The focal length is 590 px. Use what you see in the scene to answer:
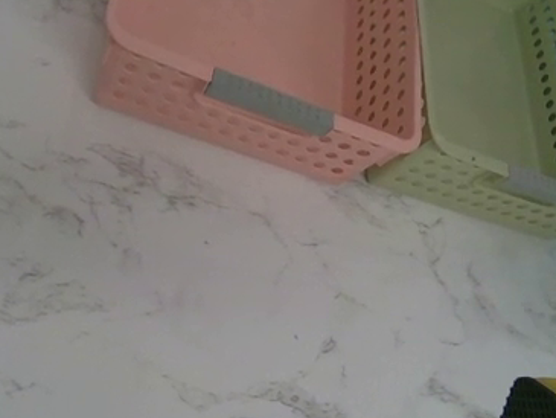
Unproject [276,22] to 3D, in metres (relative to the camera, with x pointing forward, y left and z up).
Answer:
(0.490, 0.002, 0.152)

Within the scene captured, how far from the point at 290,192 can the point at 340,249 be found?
54 mm

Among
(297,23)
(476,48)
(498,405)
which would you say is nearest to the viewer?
(498,405)

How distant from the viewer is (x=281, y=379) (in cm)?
37.3

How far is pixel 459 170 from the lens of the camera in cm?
42.9

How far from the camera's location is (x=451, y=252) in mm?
485

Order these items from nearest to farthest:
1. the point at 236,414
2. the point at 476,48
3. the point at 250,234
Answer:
the point at 236,414, the point at 250,234, the point at 476,48

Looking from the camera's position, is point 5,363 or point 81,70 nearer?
point 5,363

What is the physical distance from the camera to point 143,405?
0.326m

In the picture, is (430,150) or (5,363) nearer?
(5,363)

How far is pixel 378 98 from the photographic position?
0.445m

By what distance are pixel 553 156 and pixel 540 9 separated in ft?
0.541

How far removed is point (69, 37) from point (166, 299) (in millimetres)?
193

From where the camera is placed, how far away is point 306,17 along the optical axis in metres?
0.509

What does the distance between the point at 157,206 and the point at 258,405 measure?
138mm

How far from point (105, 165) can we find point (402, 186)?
225 mm

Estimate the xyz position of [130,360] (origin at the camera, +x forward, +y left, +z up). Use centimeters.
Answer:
(33.2, 8.5, -8.7)

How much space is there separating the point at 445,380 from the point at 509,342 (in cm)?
7.5

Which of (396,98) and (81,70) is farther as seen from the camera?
(396,98)

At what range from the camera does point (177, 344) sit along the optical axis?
13.76 inches

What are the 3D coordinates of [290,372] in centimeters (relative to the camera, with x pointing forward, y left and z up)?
(37.8, -0.7, -10.4)

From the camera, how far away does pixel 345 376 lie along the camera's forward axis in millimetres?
396

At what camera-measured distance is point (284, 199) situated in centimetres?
42.8
